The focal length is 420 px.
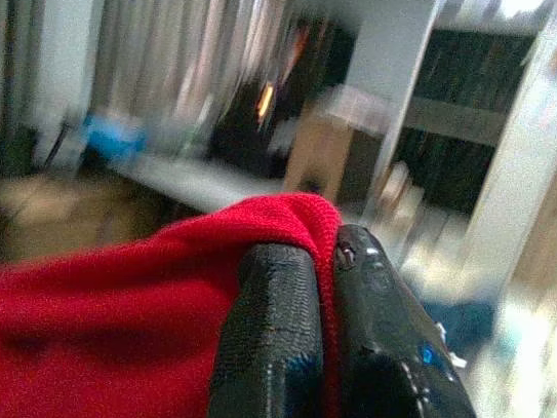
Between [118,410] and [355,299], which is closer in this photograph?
[355,299]

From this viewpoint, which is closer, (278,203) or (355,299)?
(355,299)

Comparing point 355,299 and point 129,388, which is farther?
point 129,388

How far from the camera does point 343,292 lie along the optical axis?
0.230 feet

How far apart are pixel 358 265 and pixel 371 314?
0.012 m

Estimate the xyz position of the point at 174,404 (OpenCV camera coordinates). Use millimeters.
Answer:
(-23, 43, 92)

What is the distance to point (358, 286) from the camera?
2.72 inches

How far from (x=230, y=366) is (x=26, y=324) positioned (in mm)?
78

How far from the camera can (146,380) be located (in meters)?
0.097

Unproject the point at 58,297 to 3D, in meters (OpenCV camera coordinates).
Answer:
(-0.059, 0.024, 0.111)

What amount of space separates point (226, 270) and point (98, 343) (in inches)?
1.48

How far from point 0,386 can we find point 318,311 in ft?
0.306

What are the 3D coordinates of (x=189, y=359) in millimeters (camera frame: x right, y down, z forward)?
(-20, 34, 95)

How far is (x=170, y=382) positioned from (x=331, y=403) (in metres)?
0.045

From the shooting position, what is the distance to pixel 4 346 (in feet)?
0.372

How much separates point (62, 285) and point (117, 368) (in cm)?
2.9

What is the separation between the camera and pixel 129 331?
0.322 ft

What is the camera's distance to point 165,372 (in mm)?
96

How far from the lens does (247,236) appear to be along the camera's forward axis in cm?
8.7

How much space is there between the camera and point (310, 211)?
3.59 inches

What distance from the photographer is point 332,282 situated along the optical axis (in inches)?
2.98
